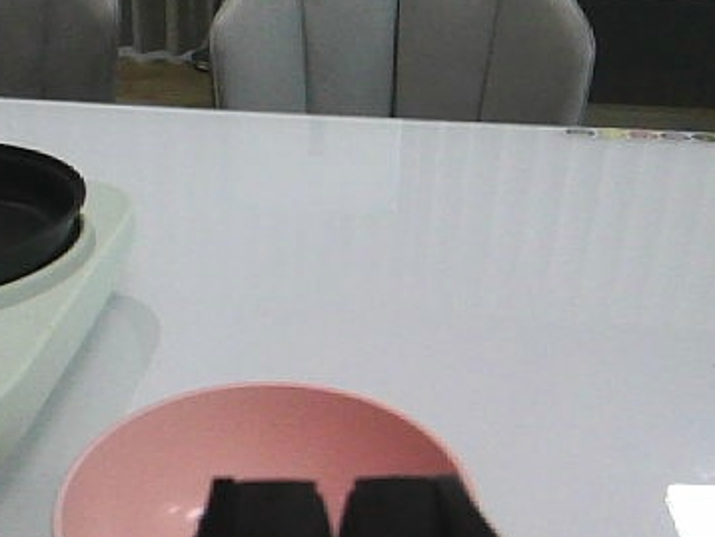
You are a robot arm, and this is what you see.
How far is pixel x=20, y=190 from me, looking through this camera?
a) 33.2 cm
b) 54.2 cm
b
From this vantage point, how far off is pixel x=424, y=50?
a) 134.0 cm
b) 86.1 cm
a
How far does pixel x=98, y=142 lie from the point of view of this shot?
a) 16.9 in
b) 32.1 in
b
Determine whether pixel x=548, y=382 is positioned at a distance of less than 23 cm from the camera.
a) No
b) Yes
a
